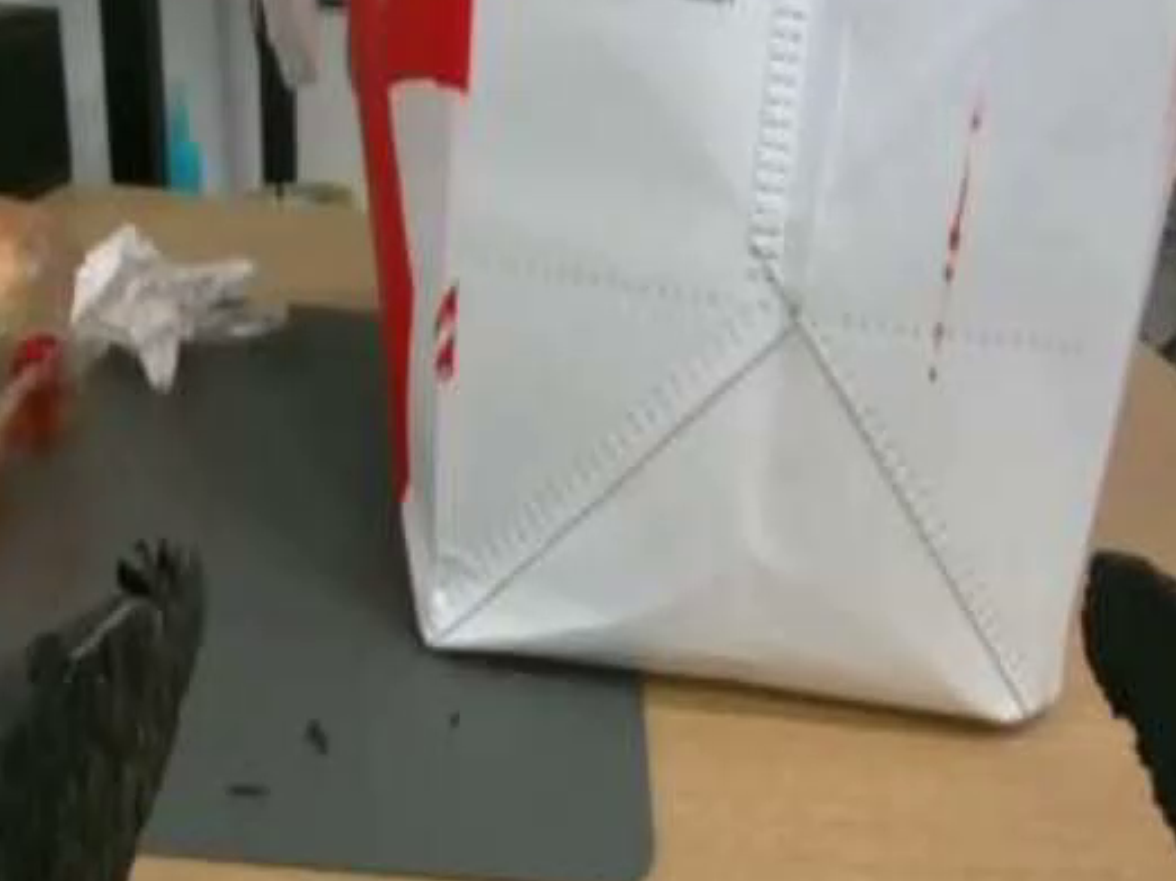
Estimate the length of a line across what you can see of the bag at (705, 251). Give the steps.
Actual size ≈ 23.6 cm
Edges: (377, 251), (1154, 251)
Size in the image = 1154 - 377 = 777 px
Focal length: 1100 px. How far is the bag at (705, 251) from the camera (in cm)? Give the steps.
Depth = focal length · actual size / size in the image = 1100 · 23.6 / 777 = 33.4 cm
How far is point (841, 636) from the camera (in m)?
0.347
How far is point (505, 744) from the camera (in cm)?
33.4
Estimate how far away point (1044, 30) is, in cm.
29.6
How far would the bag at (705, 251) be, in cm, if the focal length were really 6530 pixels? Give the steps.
Depth = focal length · actual size / size in the image = 6530 · 23.6 / 777 = 198.3 cm
